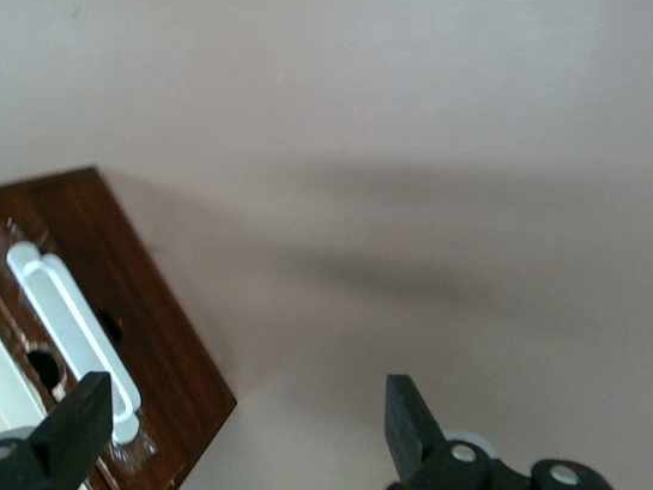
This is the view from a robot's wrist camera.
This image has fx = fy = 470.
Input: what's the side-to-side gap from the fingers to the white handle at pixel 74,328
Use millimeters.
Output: 175 mm to the left
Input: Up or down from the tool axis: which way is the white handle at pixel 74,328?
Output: down
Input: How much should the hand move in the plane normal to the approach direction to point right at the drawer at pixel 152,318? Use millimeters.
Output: 132 mm to the left / 132 mm down
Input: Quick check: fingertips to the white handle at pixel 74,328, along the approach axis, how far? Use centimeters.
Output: 24.9 cm
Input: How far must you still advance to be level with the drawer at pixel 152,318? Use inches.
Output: 13.8 in
